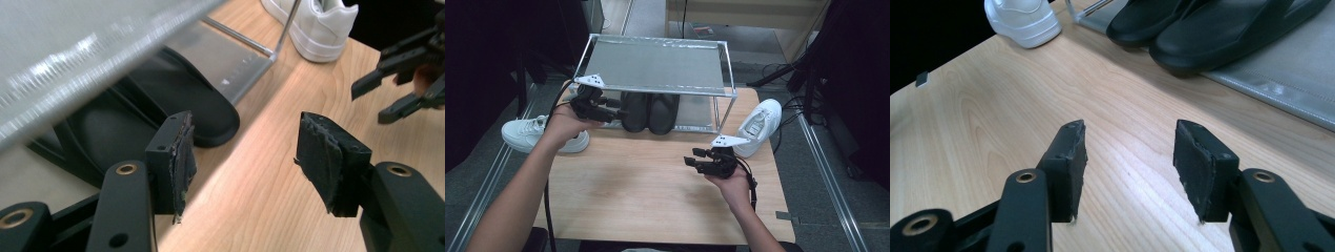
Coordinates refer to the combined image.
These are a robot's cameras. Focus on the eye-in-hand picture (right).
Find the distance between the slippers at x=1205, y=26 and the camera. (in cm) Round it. 25 centimeters
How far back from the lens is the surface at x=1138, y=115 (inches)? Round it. 10 inches
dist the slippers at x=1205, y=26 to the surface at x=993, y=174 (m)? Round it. 0.28 meters
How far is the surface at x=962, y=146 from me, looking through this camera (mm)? 283 millimeters
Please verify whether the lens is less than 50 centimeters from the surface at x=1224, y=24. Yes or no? Yes
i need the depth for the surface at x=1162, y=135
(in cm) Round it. 22 centimeters
